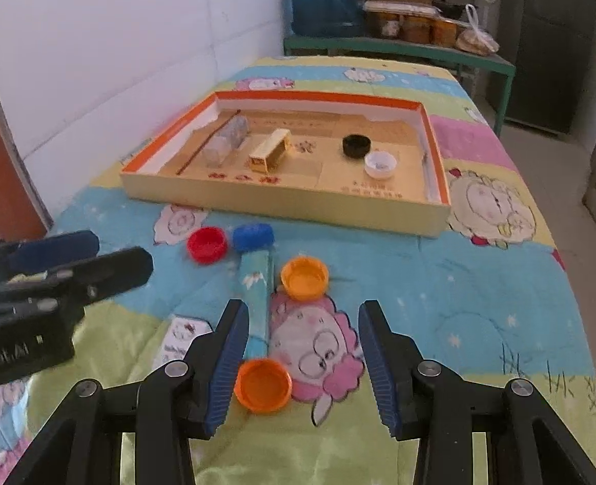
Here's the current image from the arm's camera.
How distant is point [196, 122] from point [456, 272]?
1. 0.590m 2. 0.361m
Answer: 2.
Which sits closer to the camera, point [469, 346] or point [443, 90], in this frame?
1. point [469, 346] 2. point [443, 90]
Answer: 1.
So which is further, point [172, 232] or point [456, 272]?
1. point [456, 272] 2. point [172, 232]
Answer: 2.
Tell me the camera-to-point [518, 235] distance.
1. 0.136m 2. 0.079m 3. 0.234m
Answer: 3.
